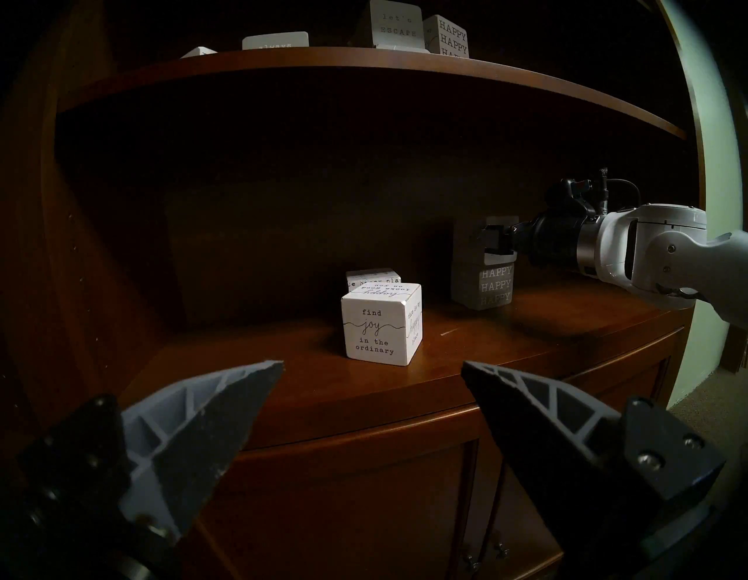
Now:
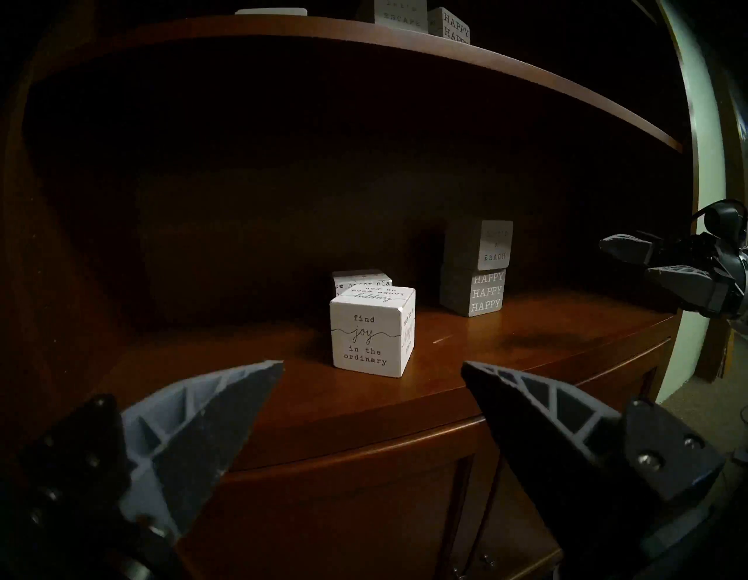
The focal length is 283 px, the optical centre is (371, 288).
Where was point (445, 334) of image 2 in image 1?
[453, 327]
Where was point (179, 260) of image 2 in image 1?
[207, 267]
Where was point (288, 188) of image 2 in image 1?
[303, 196]
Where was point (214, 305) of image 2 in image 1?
[239, 307]
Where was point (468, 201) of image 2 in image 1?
[476, 199]
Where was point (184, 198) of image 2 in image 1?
[208, 209]
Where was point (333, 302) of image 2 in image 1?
[344, 298]
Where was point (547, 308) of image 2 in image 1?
[558, 300]
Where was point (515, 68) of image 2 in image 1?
[501, 72]
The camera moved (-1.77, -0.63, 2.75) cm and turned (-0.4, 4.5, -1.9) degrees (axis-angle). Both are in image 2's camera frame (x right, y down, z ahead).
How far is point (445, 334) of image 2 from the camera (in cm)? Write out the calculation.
Match in image 1: (453, 327)
Lens distortion: small
Without the rotation = (453, 327) rotated by (0.4, -4.5, 1.9) degrees = (428, 327)
Disparity in x = 428 - 445 = -17 px
Pixels from centre = 428 - 371 = 57 px
Depth = (focal length * move right - pixels from centre * move ahead) / disparity = (283 * (-1.77) - 57 * 2.75) / (-17) = (-500.91 - 156.75) / (-17) = -657.66 / (-17) = 38.7 cm
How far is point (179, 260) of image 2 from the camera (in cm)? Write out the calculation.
Match in image 1: (207, 267)
Lens distortion: too large to triangulate
Depth: about 42.6 cm
